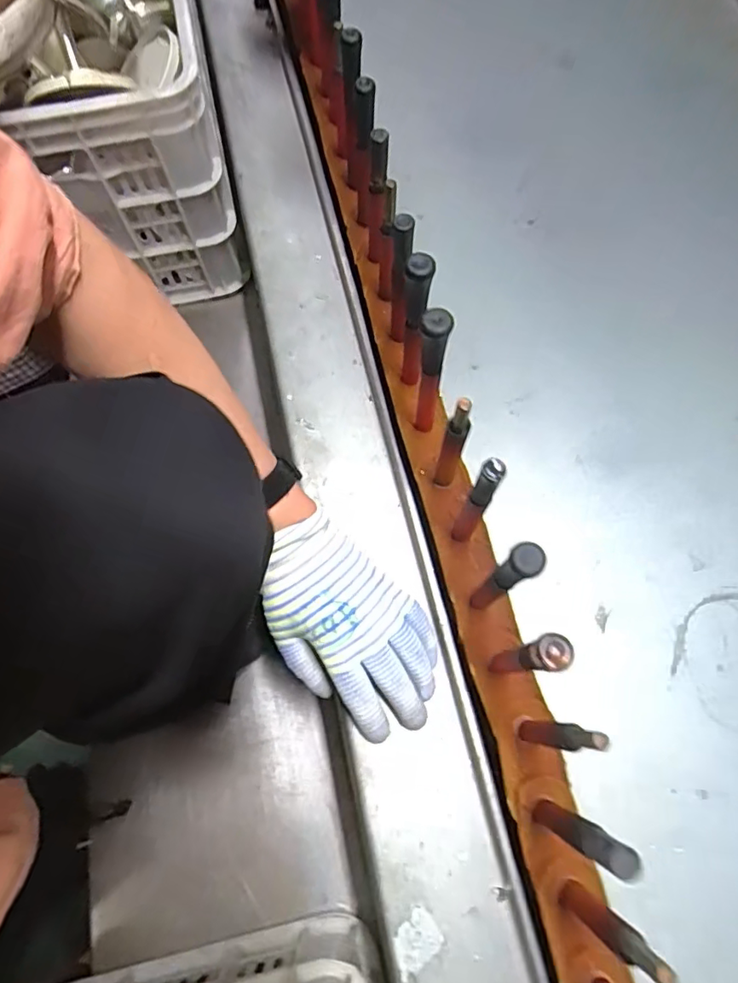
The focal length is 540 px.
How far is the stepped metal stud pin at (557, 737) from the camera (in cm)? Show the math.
Edges: (516, 729), (610, 744)
Actual size ≈ 6.2 cm
Size in the image = √((610 − 516)² + (744 − 729)²) = 95 px
Distance = focal length × actual size ÷ size in the image = 540 × 6.2 ÷ 95 = 35.2 cm
